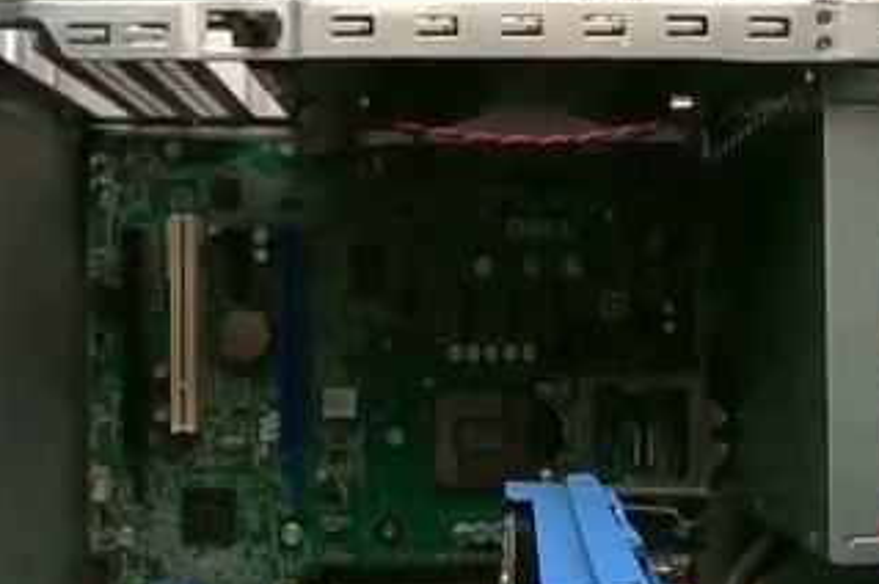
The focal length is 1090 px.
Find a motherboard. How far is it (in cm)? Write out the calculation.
Position in the image: (354, 340)
Endpoints: (89, 433), (715, 433)
Size in pixels = 715 - 89 = 626 px
True size ≈ 24.8 cm
Distance = focal length * true size / size in pixels = 1090 * 24.8 / 626 = 43.2 cm
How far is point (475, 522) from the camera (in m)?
0.441
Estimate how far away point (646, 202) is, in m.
0.445
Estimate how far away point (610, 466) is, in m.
0.438
